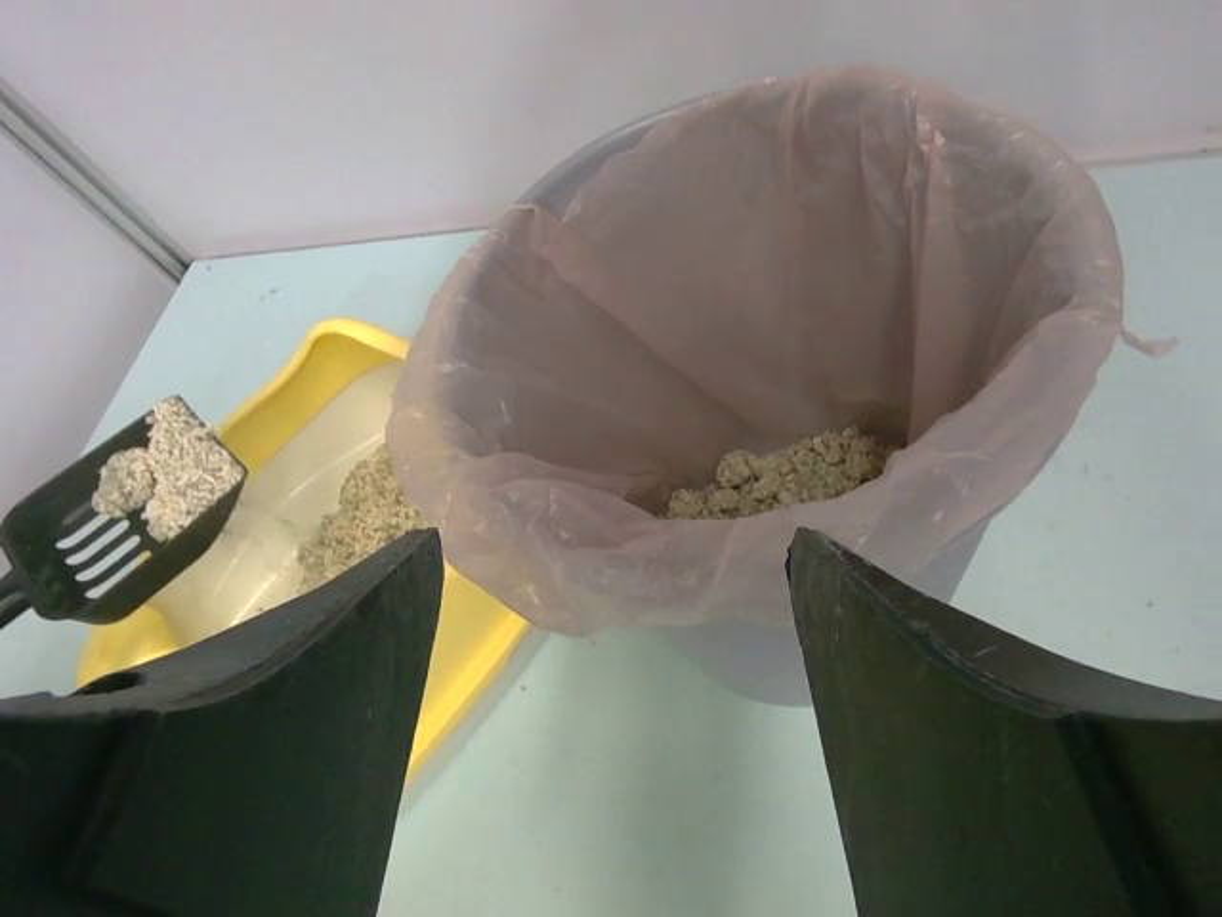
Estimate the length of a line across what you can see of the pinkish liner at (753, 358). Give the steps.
Physical size ≈ 25.5 cm
Endpoints: (388, 436), (1124, 280)
Size in the image = √((1124 − 388)² + (436 − 280)²) = 752 px
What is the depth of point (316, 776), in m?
0.089
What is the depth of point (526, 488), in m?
0.250
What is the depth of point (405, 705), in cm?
12.5
